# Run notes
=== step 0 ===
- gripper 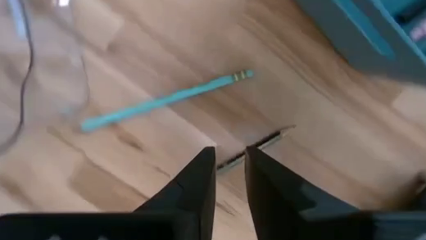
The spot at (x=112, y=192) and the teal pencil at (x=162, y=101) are 111mm apart.
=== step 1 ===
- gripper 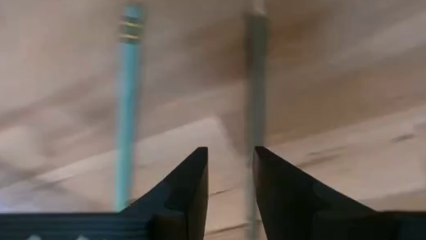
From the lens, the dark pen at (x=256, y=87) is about 155mm away.
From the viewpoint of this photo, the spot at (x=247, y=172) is 182mm away.
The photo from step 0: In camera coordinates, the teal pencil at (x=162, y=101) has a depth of 261mm.
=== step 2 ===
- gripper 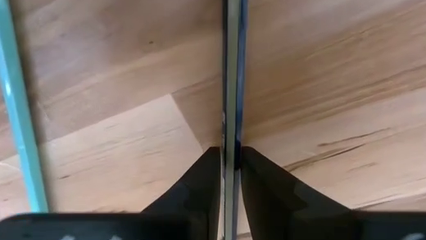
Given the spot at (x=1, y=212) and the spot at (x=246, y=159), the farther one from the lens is the spot at (x=1, y=212).
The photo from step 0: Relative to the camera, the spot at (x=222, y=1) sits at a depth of 249mm.
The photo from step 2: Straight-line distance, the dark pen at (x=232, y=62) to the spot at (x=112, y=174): 78mm.
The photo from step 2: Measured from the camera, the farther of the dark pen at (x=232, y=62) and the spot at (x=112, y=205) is the spot at (x=112, y=205).
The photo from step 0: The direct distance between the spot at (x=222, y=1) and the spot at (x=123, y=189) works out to 213mm.
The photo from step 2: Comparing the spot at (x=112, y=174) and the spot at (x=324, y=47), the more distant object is the spot at (x=112, y=174).
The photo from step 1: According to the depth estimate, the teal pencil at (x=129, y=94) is 171mm from the camera.
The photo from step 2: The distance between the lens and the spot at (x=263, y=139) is 109mm.
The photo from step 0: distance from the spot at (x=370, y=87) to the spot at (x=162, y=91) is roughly 203mm
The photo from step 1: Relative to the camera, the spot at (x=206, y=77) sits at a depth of 158mm.
